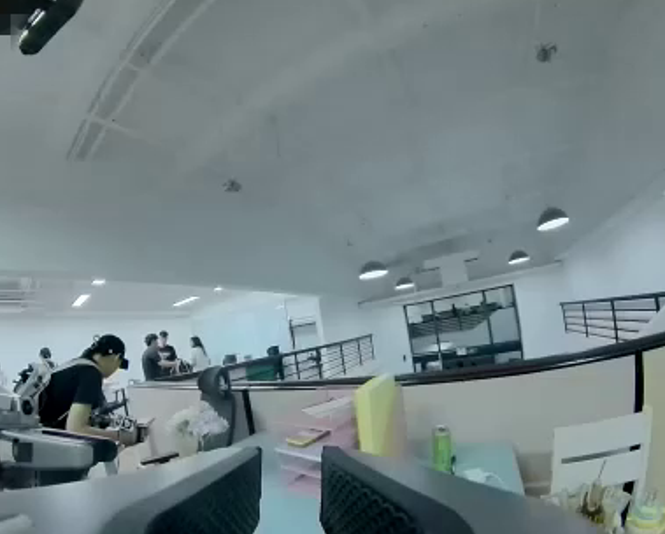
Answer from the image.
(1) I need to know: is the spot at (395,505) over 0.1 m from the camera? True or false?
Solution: False.
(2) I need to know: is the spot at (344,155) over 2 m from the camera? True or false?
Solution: True.
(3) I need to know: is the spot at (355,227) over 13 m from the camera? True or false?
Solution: False.
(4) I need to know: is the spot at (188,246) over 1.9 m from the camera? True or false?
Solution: True.
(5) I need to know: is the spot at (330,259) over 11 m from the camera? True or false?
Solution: False.
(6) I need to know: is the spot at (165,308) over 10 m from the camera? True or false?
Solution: False.
